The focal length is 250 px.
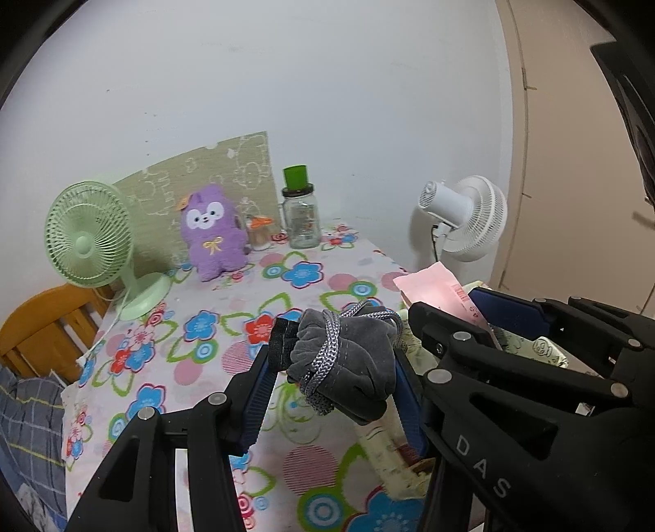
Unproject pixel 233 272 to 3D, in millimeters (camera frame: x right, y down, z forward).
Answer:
(-217, -30, 534)

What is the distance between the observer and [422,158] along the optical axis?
724 mm

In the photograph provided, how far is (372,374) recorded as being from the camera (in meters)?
0.098

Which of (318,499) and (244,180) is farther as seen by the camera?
(244,180)

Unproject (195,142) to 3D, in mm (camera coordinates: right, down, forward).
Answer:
(-322, -344, 469)

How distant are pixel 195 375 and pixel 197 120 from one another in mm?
552

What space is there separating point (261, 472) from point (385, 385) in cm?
21.3

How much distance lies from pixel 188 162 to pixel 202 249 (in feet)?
0.758

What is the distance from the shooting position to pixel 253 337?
0.371m

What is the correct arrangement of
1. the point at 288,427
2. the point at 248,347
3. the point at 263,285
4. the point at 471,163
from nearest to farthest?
the point at 288,427, the point at 248,347, the point at 263,285, the point at 471,163

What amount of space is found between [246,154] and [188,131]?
6.50 inches

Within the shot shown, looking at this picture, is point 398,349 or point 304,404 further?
point 304,404

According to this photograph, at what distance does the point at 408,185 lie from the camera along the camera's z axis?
0.761 metres

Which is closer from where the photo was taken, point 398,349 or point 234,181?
point 398,349

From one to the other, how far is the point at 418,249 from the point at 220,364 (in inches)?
32.39

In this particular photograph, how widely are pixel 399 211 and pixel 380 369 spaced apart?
79.0 cm

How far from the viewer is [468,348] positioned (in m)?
0.073

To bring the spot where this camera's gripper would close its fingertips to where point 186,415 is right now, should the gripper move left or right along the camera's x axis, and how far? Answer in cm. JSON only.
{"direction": "left", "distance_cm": 4.8}

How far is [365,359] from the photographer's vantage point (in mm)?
103

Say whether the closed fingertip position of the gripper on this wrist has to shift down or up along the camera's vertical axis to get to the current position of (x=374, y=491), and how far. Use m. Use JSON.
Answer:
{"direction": "down", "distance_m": 0.164}

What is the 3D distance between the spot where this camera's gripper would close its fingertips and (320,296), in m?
0.304

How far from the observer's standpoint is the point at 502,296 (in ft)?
0.372

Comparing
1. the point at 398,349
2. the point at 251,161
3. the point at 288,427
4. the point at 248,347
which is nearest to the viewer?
the point at 398,349

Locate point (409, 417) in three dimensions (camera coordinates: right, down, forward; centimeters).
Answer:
(2.7, 4.5, 7.5)

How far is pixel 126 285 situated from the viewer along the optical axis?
44.6cm

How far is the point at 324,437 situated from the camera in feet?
0.780

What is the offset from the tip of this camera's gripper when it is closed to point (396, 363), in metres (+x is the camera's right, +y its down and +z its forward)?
(0.028, -0.002, -0.029)
